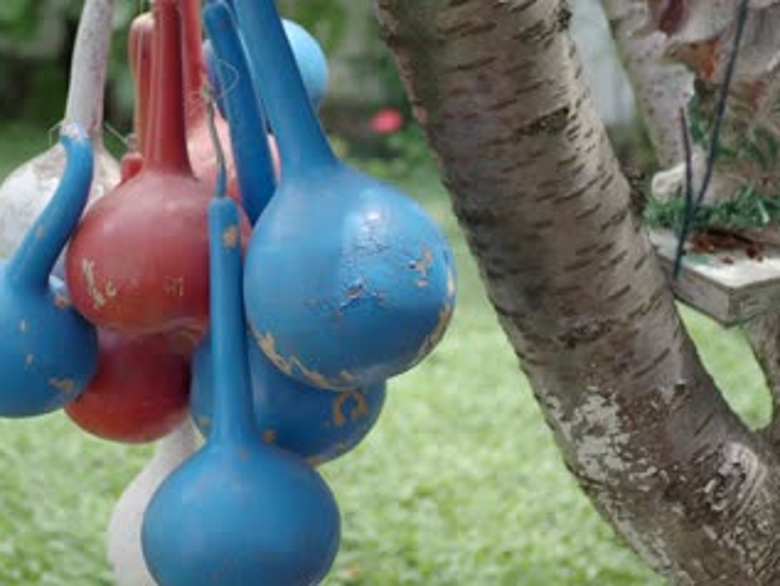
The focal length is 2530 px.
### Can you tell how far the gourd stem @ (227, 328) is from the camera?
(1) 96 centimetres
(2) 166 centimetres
(2)

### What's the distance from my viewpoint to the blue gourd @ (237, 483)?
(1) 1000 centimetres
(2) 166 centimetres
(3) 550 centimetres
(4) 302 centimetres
(2)

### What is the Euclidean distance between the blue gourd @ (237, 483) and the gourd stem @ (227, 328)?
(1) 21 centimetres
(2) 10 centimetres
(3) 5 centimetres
(2)

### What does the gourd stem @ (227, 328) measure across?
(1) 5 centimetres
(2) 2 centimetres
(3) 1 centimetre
(2)

